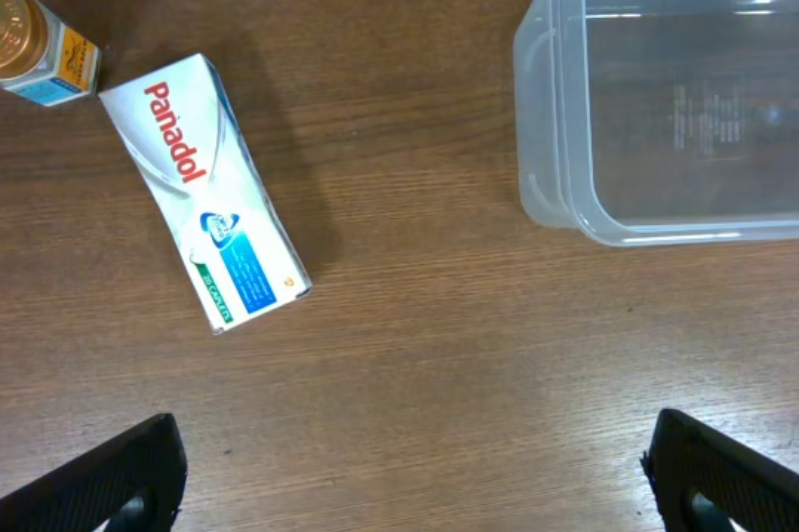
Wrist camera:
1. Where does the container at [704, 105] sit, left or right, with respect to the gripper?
right
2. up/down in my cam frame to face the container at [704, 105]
up
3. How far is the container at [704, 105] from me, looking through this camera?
272 millimeters
